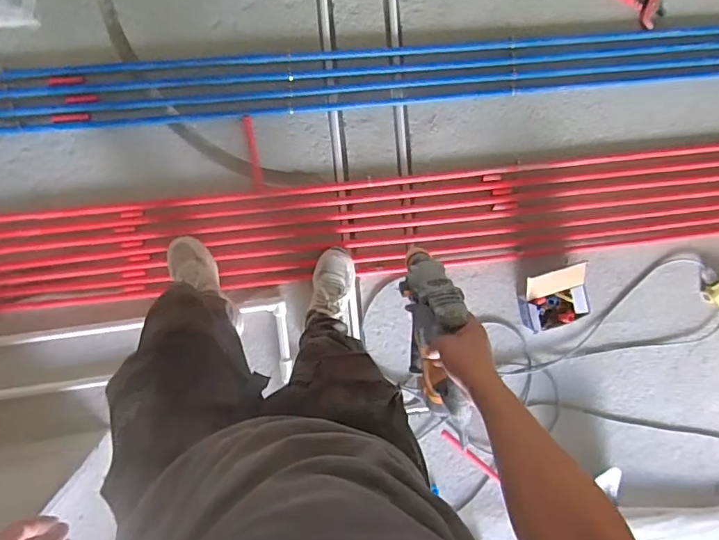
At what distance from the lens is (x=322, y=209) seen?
138.7 centimetres

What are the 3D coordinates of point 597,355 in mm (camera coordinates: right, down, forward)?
(767, 273, 1574)

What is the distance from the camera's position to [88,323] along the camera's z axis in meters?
1.372

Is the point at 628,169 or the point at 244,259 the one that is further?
the point at 628,169

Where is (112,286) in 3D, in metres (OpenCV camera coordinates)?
(-0.676, 0.043, 1.356)

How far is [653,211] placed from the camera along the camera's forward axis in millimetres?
1509

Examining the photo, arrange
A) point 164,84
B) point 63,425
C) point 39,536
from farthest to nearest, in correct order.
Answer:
1. point 63,425
2. point 164,84
3. point 39,536

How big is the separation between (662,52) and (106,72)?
1597 millimetres

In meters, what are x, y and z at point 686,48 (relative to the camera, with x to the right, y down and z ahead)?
(1.004, -0.680, 1.464)

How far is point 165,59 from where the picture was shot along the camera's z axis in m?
1.284

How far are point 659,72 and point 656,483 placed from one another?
4.367ft

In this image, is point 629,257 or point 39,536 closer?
point 39,536

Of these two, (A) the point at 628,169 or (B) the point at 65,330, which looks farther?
(A) the point at 628,169

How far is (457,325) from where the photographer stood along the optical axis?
0.661 m

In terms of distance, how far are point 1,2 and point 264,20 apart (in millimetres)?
590

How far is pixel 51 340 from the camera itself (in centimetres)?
136.0

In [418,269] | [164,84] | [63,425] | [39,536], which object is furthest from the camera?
[63,425]

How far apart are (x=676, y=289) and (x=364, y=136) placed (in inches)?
43.93

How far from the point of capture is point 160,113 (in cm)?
130.1

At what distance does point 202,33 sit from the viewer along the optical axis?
4.178 feet

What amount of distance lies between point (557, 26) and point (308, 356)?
120.0 cm

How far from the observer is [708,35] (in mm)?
1466

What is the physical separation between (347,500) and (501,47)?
4.404 ft
